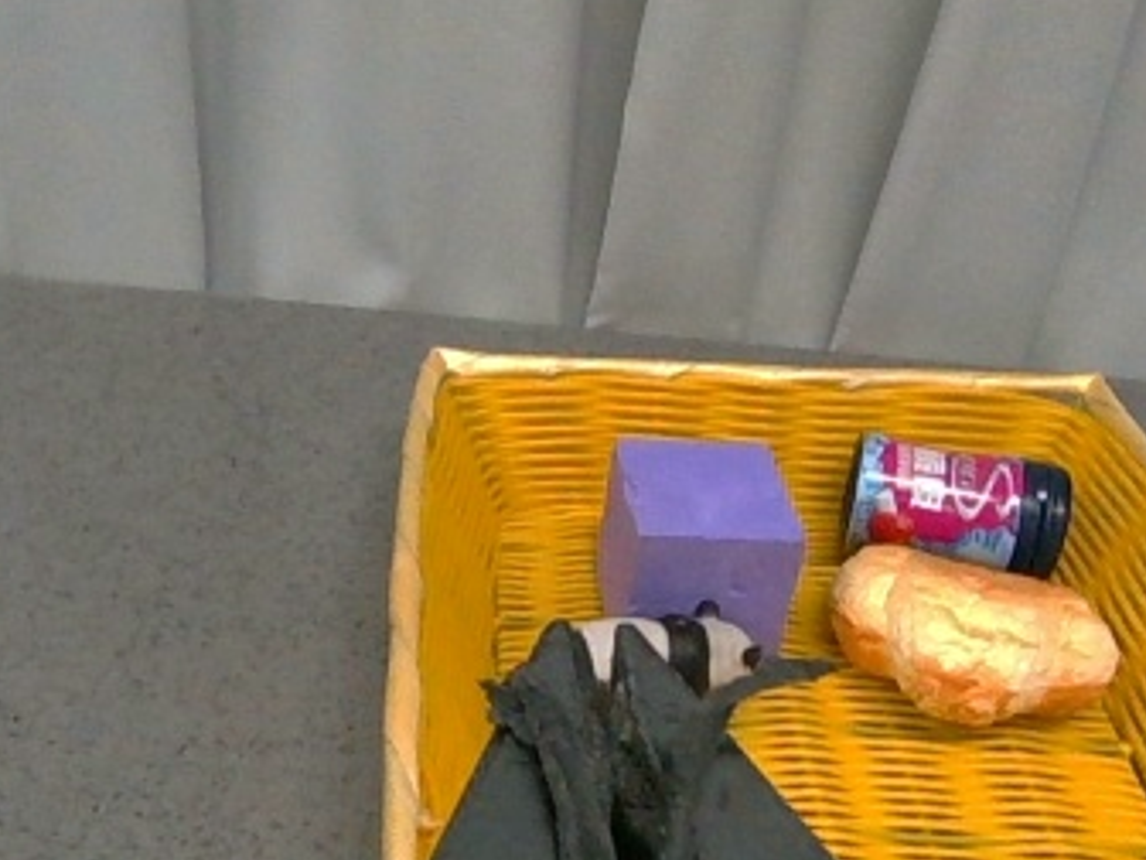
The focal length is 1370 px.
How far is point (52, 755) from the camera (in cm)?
45.3
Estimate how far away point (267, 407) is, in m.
0.637
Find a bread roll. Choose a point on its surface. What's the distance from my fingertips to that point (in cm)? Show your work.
Where the fingertips would meet: at (584, 665), depth ≈ 10.2 cm
Bread roll: at (980, 646), depth ≈ 44.4 cm
Ahead = object depth - fingertip depth = 44.4 - 10.2 = 34.2 cm
Right of the fingertips ≈ 16.5 cm
Down from the fingertips ≈ 5.6 cm
Straight-line distance = √(ahead² + right² + down²) = √(34.2² + 16.5² + 5.6²) = 38.4 cm
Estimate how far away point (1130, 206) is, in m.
0.657
